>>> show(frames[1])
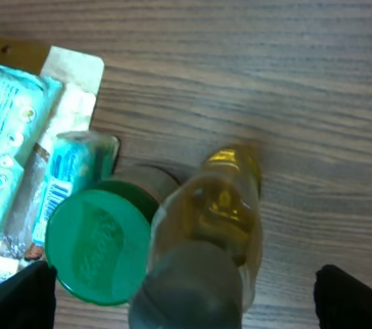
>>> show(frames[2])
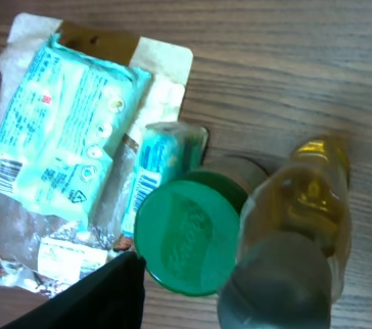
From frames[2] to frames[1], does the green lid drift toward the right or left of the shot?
left
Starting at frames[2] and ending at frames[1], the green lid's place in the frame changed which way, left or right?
left
